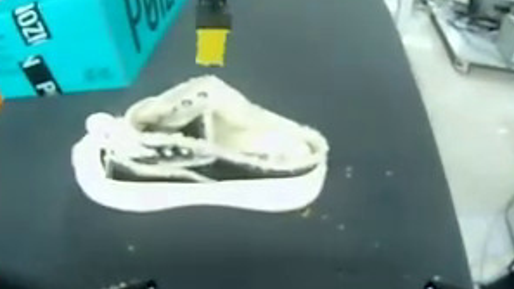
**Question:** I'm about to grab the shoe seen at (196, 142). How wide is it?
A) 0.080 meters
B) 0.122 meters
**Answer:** B

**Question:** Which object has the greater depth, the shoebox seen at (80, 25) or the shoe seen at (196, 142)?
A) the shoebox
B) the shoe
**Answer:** A

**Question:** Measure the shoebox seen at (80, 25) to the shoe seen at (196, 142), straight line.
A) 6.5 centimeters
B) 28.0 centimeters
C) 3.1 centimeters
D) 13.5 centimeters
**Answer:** B

